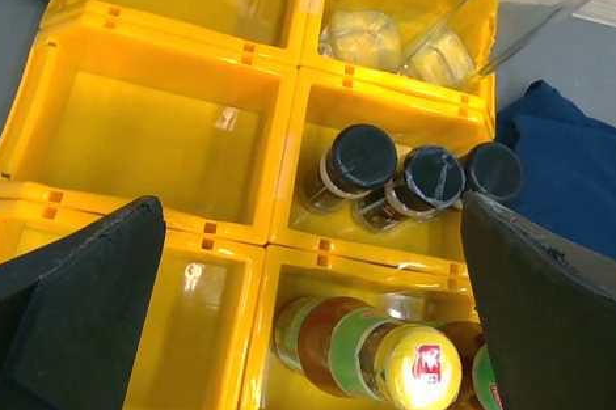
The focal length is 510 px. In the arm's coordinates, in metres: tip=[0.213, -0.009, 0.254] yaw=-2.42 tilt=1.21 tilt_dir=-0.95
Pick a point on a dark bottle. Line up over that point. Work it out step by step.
Dark bottle: pixel (359, 161)
Where the gripper would land: (237, 258)
Error right in the picture: about 0.065 m
Error up in the picture: about 0.054 m
Picture right, in the arm's axes = (cos(yaw), sin(yaw)) = (cos(-2.42), sin(-2.42)) = (-0.751, -0.661)
Picture up, in the arm's axes = (-sin(yaw), cos(yaw)) = (0.661, -0.751)
Move = error right * picture right + error up * picture up = 0.065 * (-0.751, -0.661) + 0.054 * (0.661, -0.751) = (-0.013, -0.084) m
Goal = tip + move = (0.213, -0.009) + (-0.013, -0.084) = (0.200, -0.093) m
Distance to move = sqrt((-0.013)^2 + (-0.084)^2) = 0.085 m
Lined up to begin with (within 0.02 m)? 0.085 >= 0.02, so no
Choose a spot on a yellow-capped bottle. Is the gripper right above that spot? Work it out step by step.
Yellow-capped bottle: pixel (350, 349)
Where the gripper would land: (237, 258)
Error right in the picture: about 0.043 m
Error up in the picture: about -0.046 m
Picture right, in the arm's axes = (cos(yaw), sin(yaw)) = (cos(-2.42), sin(-2.42)) = (-0.751, -0.661)
Picture up, in the arm's axes = (-sin(yaw), cos(yaw)) = (0.661, -0.751)
Move = error right * picture right + error up * picture up = 0.043 * (-0.751, -0.661) + (-0.046) * (0.661, -0.751) = (-0.063, 0.006) m
Goal = tip + move = (0.213, -0.009) + (-0.063, 0.006) = (0.150, -0.003) m
Distance to move = sqrt((-0.063)^2 + 0.006^2) = 0.063 m
Lined up (within 0.02 m)? 0.063 >= 0.02, so no
